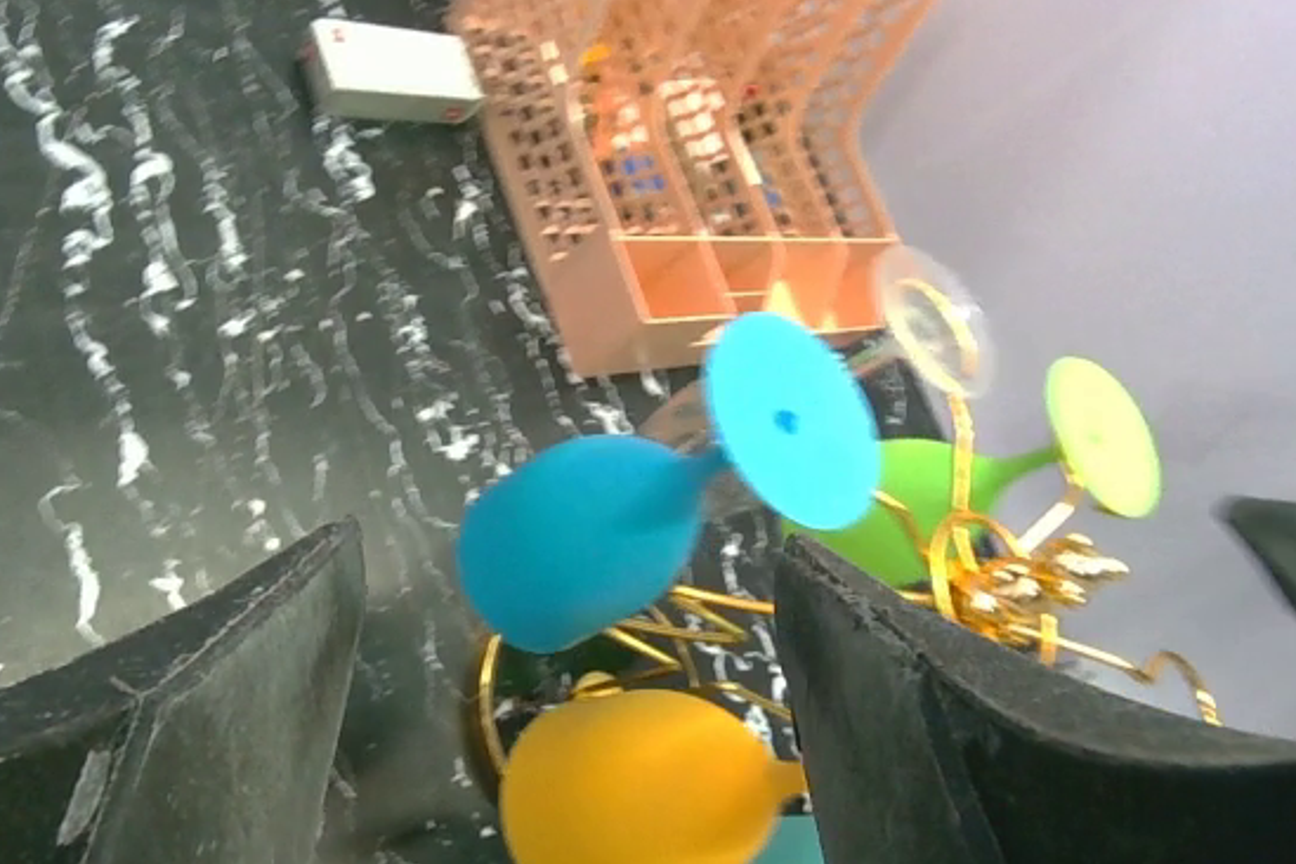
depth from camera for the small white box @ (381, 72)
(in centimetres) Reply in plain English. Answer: From the viewpoint of this photo, the small white box @ (381, 72) is 62.5 cm away.
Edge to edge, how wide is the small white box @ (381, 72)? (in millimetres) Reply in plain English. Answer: The small white box @ (381, 72) is roughly 62 mm across.
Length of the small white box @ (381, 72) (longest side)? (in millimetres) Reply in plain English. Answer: The longest visible dimension of the small white box @ (381, 72) is 120 mm.
